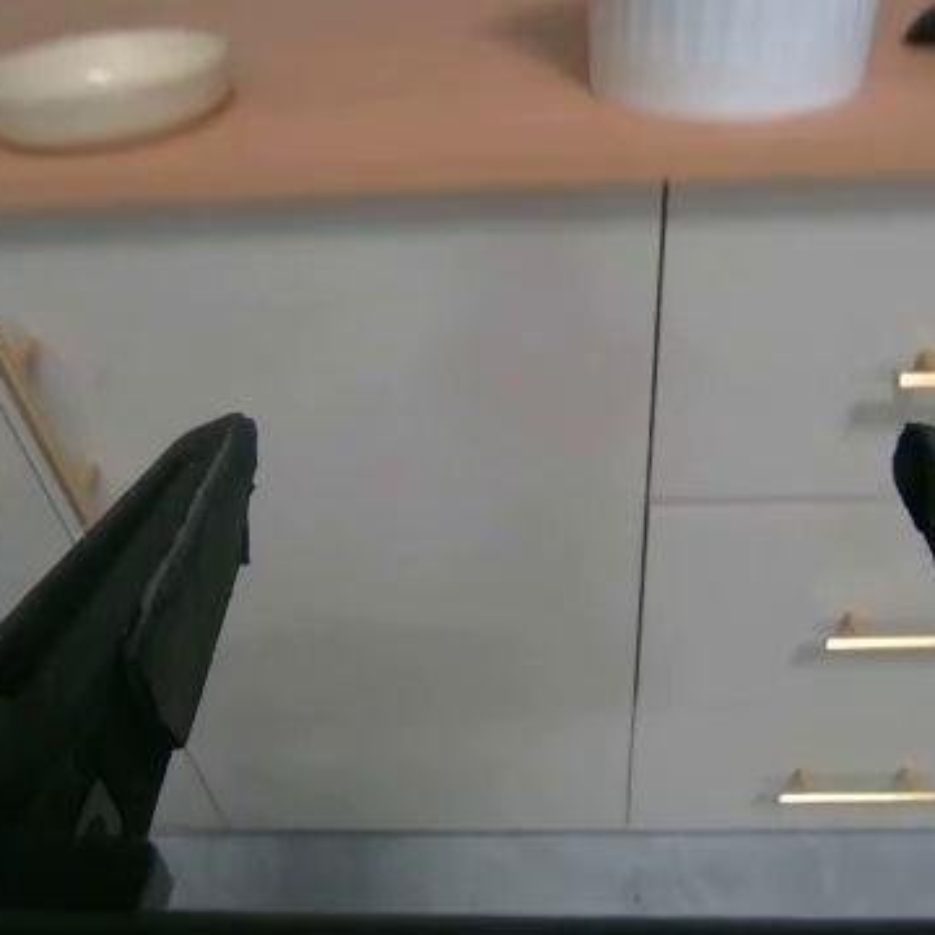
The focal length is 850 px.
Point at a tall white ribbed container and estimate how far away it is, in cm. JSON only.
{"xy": [705, 61], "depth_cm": 37.6}
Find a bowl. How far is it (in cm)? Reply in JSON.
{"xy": [102, 89], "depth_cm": 37.7}
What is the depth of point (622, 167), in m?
0.373
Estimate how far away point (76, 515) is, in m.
0.543
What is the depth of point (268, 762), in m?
0.793
